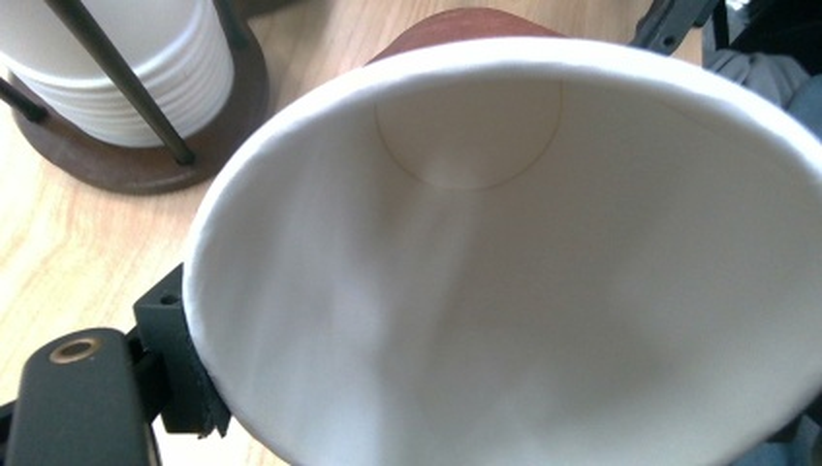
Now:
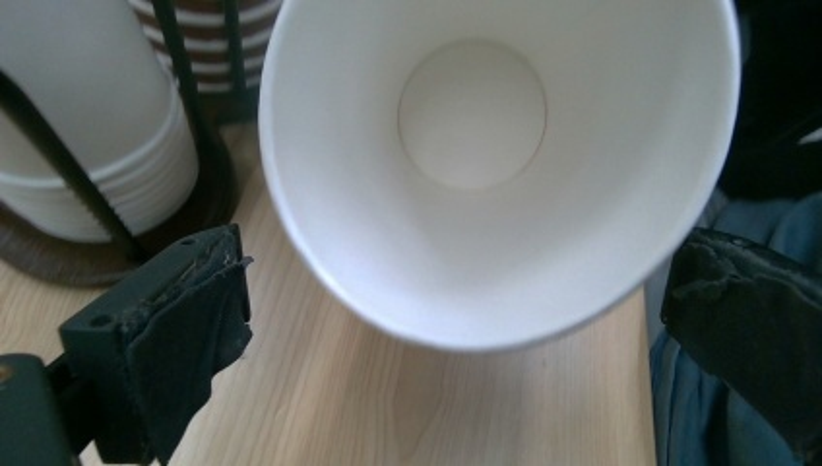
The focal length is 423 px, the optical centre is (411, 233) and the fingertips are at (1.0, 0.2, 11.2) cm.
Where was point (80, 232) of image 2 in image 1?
[130, 136]
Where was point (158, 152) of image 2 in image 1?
[193, 45]
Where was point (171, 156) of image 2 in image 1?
[206, 50]
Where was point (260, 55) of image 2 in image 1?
out of view
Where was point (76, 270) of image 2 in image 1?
[132, 177]
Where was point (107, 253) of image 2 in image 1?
[158, 157]
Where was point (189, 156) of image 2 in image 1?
[222, 51]
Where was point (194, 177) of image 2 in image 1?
[231, 74]
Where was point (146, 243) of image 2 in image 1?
[193, 146]
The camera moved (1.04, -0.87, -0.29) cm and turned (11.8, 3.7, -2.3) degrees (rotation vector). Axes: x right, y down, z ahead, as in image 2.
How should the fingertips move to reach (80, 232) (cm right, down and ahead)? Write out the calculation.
Match in image 1: (130, 136)
Lens distortion: small
Without the rotation = (130, 136) rotated by (-11.8, -3.7, 2.3) degrees = (100, 211)
Shift in y = 211 - 232 = -21 px
Pixels from centre = 211 - 233 = -22 px
Depth = (focal length * move down - pixels from centre * move ahead) / shift = (423 * (-0.87) - (-22) * (-0.29)) / (-21) = (-368.01 - 6.38) / (-21) = -374.39 / (-21) = 17.8 cm
Right of the camera ~ -14.1 cm
Down from the camera ~ -0.1 cm
Offset = (right, down, depth) - fingertips = (-14.1, -0.1, 17.8) - (1.0, 0.2, 11.2) = (-15.1, -0.3, 6.6) cm
If I closed now, would that point be between the fingertips? no
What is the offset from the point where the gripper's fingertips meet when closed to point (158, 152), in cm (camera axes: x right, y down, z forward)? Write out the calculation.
Match in image 1: (193, 45)
Lens distortion: small
Without the rotation = (193, 45) rotated by (-11.8, -3.7, 2.3) degrees = (180, 129)
Shift in y = 129 - 152 = -23 px
Pixels from centre = 129 - 233 = -104 px
Depth = (focal length * move down - pixels from centre * move ahead) / shift = (423 * (-0.87) - (-104) * (-0.29)) / (-23) = (-368.01 - 30.16) / (-23) = -398.17 / (-23) = 17.3 cm
Right of the camera ~ -10.5 cm
Down from the camera ~ -3.3 cm
Offset = (right, down, depth) - fingertips = (-10.5, -3.3, 17.3) - (1.0, 0.2, 11.2) = (-11.5, -3.5, 6.1) cm
If I closed now, would that point be between the fingertips? no
